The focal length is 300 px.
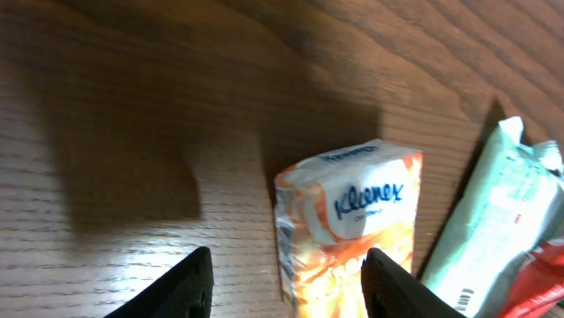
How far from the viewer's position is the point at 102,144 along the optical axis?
92 mm

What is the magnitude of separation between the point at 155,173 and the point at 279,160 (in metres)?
0.046

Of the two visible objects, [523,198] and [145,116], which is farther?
[523,198]

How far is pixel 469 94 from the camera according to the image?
0.155 metres

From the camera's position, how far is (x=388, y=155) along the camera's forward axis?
0.353 ft

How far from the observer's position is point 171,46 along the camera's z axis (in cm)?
9.4

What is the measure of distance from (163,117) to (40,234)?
0.052 meters

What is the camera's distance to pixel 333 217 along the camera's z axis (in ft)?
0.315

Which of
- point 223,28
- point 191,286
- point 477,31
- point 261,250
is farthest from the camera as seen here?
point 477,31

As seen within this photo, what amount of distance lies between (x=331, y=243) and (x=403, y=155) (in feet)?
0.134

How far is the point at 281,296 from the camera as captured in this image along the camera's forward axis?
5.28 inches

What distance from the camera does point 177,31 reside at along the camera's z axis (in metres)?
0.093

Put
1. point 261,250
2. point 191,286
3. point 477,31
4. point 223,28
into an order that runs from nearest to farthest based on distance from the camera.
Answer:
point 191,286, point 223,28, point 261,250, point 477,31

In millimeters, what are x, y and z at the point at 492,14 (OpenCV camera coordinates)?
(108, -74, 148)

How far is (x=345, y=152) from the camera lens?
0.396 ft

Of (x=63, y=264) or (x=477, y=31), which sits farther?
(x=477, y=31)

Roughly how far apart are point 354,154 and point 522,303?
0.138 metres

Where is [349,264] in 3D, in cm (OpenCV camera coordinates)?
(2.4, 3.8, 10.4)

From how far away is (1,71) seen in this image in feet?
0.259

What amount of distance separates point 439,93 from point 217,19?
11.2 centimetres

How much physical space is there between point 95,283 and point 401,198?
0.111 metres

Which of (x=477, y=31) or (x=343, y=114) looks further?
(x=477, y=31)

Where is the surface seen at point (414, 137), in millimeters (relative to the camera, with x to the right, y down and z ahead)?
(66, -11, 146)
